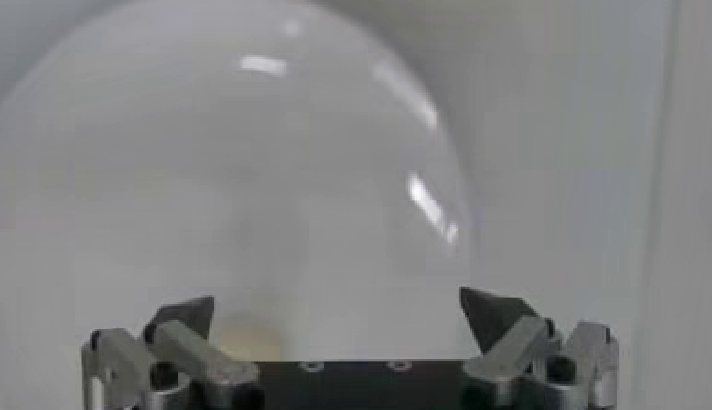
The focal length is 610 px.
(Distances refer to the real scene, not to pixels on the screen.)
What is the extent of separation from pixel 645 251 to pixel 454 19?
255mm

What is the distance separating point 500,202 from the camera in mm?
459

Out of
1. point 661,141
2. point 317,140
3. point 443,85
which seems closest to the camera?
point 317,140

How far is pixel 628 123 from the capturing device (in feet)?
1.644

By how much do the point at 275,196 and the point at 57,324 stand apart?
149 mm

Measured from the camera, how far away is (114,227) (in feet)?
1.148

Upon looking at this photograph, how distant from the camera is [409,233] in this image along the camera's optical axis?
0.418m

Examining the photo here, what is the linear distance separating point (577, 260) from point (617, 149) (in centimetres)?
9.6

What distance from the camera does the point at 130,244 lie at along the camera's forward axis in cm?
35.4

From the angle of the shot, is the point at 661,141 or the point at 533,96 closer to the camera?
the point at 533,96

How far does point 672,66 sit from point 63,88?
1.548 feet

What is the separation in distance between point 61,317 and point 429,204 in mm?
241

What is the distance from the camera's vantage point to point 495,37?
447 millimetres

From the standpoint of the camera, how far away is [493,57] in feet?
1.469

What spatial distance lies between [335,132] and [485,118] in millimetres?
123

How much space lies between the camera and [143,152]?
0.352m

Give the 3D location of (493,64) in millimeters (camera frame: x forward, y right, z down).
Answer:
(448, 101, -104)

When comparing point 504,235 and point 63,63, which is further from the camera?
point 504,235

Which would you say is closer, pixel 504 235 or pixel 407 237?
pixel 407 237

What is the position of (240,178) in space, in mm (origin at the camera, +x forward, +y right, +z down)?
(377, -73, -17)

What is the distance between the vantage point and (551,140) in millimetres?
474

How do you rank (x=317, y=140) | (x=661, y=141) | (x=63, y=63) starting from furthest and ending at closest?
1. (x=661, y=141)
2. (x=317, y=140)
3. (x=63, y=63)

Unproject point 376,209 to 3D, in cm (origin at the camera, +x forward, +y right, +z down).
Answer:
(41.1, 1.3, 0.3)
